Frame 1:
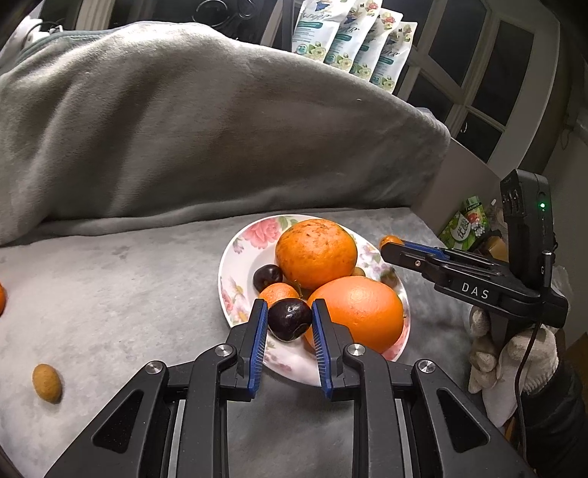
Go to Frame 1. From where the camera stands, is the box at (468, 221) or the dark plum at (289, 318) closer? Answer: dark plum
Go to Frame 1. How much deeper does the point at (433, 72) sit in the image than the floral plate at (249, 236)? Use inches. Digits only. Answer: 32.1
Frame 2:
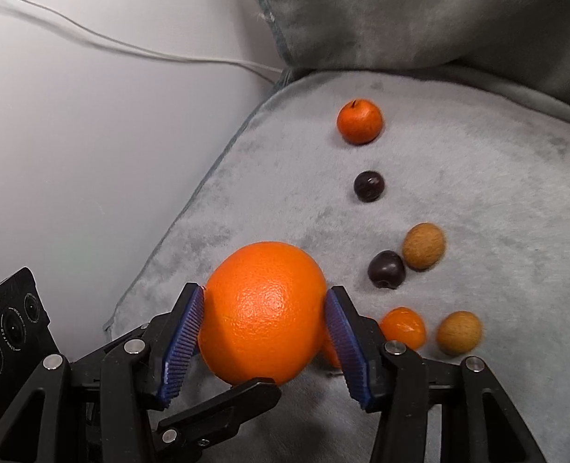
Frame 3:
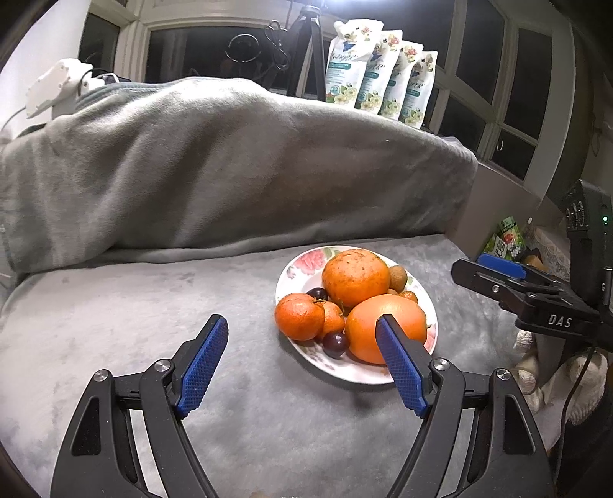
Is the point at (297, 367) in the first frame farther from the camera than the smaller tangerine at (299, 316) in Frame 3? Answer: No
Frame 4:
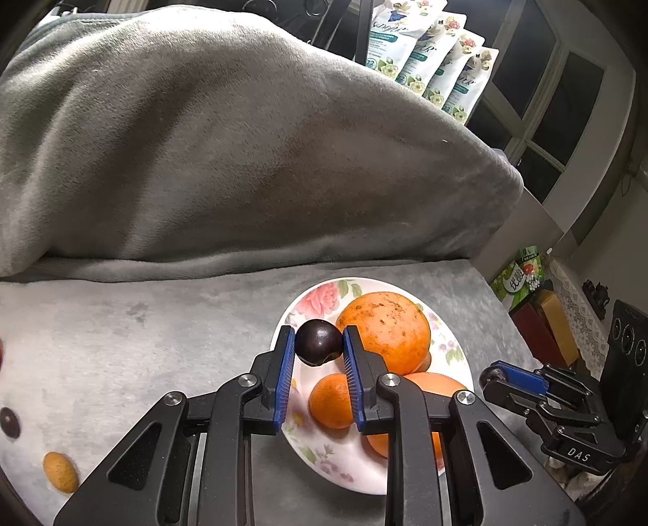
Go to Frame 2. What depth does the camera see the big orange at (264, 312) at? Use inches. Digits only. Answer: 4.3
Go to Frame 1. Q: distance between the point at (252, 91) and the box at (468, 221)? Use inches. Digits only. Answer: 29.3
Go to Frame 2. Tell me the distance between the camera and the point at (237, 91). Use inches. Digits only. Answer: 12.9
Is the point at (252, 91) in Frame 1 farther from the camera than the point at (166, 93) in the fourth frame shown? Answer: Yes
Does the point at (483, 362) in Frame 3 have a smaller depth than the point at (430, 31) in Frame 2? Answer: No
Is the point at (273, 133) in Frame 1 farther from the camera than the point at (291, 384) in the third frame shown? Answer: Yes
